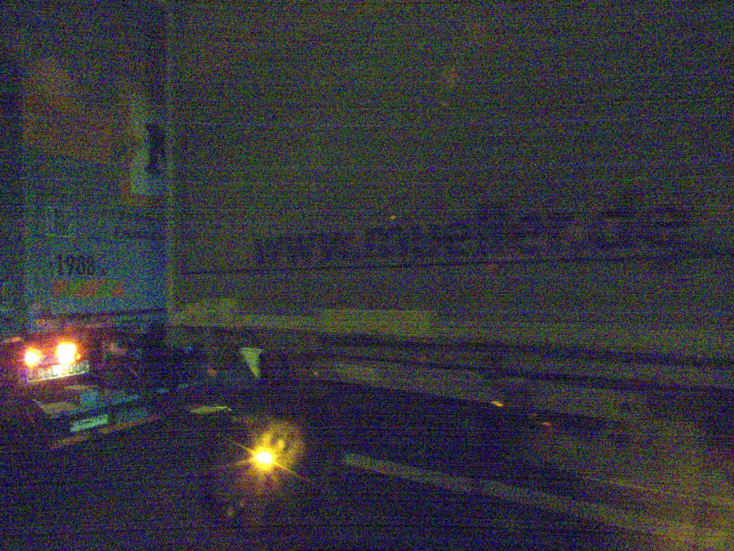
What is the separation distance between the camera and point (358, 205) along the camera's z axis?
5.38 ft

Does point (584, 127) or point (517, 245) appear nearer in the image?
point (584, 127)

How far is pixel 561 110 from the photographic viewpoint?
4.42ft

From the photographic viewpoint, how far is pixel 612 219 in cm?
133

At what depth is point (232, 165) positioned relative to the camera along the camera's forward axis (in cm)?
212

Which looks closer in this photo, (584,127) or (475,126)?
(584,127)

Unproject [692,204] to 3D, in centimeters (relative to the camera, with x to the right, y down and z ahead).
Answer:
(86, -18, 124)

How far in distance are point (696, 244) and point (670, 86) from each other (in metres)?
0.39

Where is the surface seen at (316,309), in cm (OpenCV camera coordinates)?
(-20, 13, 178)

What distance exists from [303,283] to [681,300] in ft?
4.18

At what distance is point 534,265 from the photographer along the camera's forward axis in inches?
55.7

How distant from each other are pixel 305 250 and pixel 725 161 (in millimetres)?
1391

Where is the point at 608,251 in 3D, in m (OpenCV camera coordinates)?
(0.70, -0.07, 1.33)

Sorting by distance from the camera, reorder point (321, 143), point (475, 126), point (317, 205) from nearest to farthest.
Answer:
point (475, 126) → point (317, 205) → point (321, 143)

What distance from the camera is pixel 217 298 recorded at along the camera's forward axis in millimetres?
2145

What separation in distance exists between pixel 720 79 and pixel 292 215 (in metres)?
1.46

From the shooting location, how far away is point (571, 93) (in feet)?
4.33

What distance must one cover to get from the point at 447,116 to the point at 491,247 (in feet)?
1.43

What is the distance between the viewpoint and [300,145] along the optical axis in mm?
1824

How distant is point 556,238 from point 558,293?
0.16 meters

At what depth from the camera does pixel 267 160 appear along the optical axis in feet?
6.67

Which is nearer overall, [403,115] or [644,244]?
[644,244]

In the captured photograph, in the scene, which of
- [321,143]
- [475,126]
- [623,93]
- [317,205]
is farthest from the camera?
[321,143]
